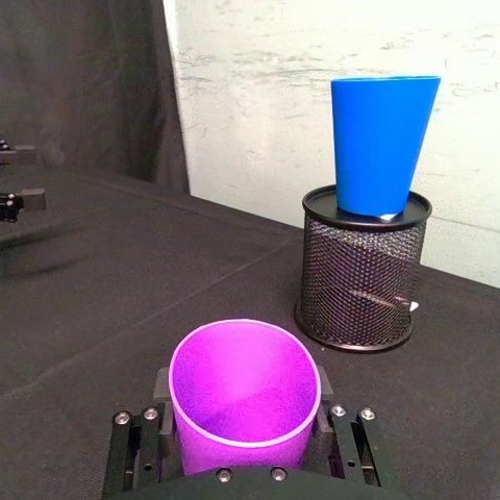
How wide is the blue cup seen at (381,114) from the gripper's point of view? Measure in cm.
5.0

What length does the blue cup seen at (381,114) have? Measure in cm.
8.5

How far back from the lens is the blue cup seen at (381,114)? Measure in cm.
23.2

